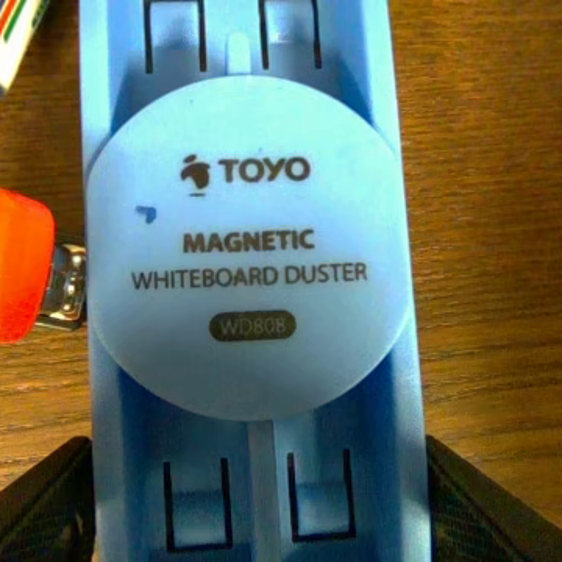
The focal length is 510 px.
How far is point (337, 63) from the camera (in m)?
0.094
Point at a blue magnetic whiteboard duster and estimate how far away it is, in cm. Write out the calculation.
Pixel: (255, 375)
Endpoints: (90, 285), (411, 274)
Size in pixels = sqrt((411 - 90)^2 + (285 - 274)^2) = 321 px
Real size: about 4.9 cm
Depth = focal length * real size / size in pixels = 510 * 4.9 / 321 = 7.8 cm
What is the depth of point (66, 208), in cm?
10.5
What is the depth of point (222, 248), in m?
0.078
